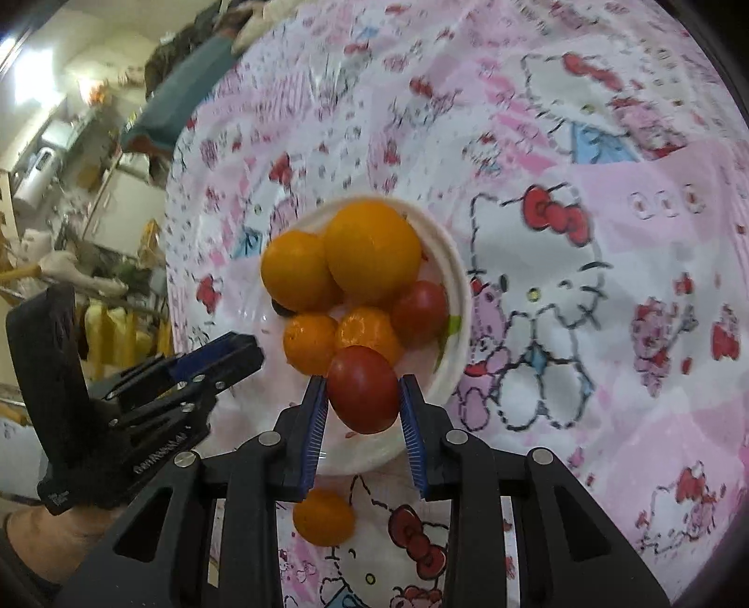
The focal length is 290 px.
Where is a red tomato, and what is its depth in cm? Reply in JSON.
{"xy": [363, 395], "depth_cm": 10.9}
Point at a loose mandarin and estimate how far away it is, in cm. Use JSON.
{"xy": [323, 517], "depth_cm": 14.7}
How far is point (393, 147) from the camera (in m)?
0.21
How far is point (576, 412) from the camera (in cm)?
10.5
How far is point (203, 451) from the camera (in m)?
0.25
